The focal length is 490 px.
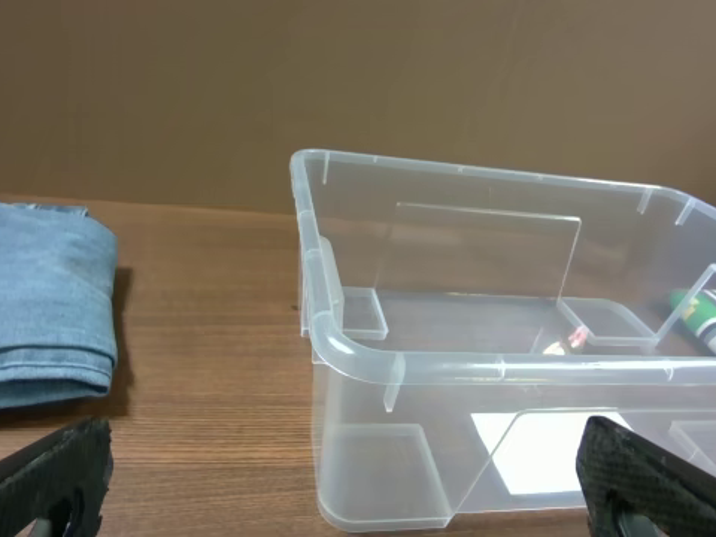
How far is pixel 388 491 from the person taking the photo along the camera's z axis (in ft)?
0.798

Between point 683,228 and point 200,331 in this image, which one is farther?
point 683,228

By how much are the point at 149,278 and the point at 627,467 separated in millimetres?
440

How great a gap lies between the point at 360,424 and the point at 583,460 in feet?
0.424

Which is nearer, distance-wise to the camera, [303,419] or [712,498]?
[712,498]

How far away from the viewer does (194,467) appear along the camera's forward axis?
0.284m

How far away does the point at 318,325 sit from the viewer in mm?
204

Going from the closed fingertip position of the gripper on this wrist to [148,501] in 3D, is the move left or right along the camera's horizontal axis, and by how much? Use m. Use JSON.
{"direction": "left", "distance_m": 0.112}

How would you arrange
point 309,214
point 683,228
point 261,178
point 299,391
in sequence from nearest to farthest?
point 309,214 < point 299,391 < point 683,228 < point 261,178

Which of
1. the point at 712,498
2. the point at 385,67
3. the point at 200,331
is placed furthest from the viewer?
the point at 385,67

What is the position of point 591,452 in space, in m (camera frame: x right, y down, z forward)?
(0.044, 0.035, 0.092)

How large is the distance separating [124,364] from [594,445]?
1.108 ft

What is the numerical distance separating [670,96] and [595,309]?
29.6cm

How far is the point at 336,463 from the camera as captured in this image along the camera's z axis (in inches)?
9.06

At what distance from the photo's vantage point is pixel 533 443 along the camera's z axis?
235mm

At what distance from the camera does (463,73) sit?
548 mm

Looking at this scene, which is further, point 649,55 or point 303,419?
point 649,55

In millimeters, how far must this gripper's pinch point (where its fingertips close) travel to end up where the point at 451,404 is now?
122

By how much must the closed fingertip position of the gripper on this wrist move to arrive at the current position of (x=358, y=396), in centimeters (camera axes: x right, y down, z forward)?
(0.3, 1.9, 10.5)

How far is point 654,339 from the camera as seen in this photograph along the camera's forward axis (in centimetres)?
48.1

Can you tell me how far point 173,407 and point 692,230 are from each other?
466mm

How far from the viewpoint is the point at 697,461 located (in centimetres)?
27.5

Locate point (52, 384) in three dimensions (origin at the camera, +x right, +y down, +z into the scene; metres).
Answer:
(-0.184, 0.070, 0.287)

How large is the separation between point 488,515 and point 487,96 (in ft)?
1.487

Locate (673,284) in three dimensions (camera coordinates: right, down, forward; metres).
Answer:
(0.300, 0.015, 0.462)

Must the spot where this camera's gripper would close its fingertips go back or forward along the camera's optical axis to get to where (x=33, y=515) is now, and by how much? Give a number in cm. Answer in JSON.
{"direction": "back", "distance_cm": 2.3}

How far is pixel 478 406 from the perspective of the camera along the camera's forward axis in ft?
0.686
